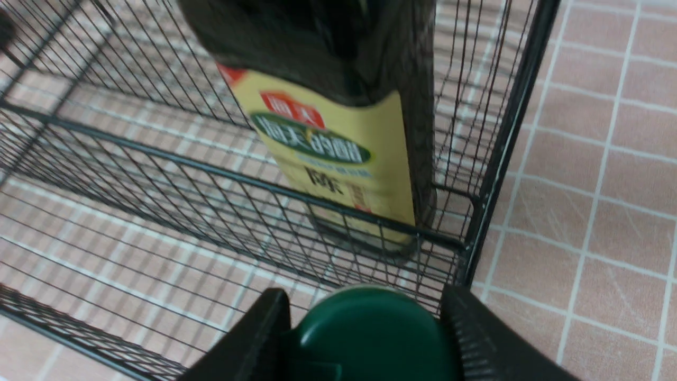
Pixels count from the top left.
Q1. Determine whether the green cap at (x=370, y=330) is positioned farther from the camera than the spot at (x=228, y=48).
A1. no

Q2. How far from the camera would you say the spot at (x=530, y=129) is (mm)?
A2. 355 millimeters

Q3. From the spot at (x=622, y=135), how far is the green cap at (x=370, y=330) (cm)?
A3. 31.5 centimeters

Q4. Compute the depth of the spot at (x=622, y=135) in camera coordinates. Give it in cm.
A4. 34.4 centimeters

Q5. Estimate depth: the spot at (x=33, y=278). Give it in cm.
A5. 36.1 centimeters

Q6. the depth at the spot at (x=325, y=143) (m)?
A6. 0.173 meters

